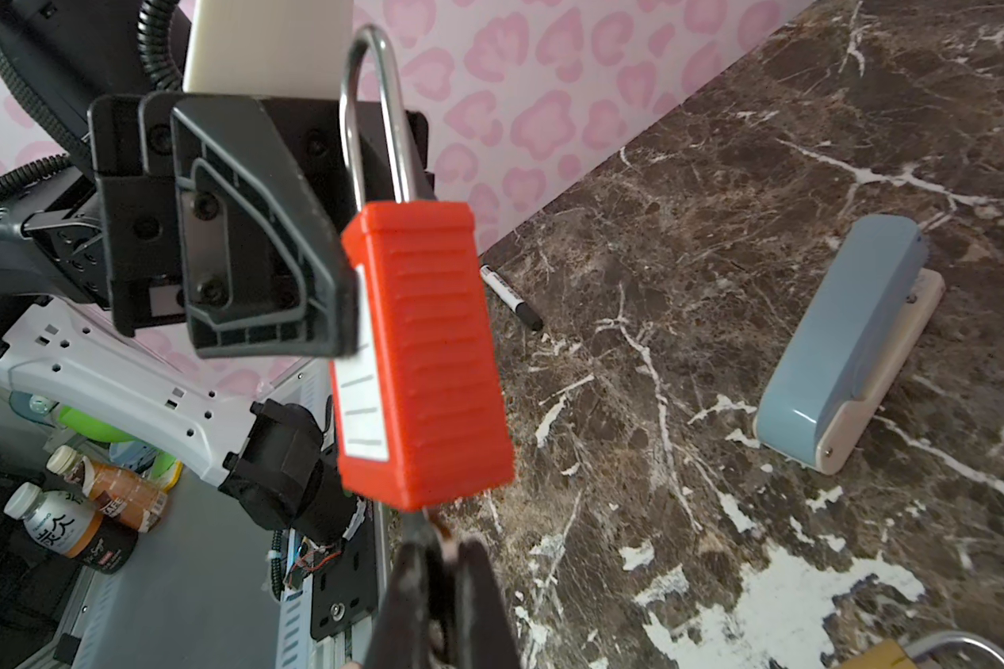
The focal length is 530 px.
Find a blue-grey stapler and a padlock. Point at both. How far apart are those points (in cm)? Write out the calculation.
Blue-grey stapler: at (877, 299), depth: about 30.7 cm
Padlock: at (427, 451), depth: about 7.9 cm
Difference across the image: about 25.5 cm
Depth difference = 30.7 - 7.9 = 22.8 cm
Distance = sqrt(difference across the image^2 + depth difference^2) = sqrt(25.5^2 + 22.8^2) = 34.2 cm
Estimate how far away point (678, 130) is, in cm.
61.9
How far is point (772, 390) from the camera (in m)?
0.32
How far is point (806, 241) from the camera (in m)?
0.43
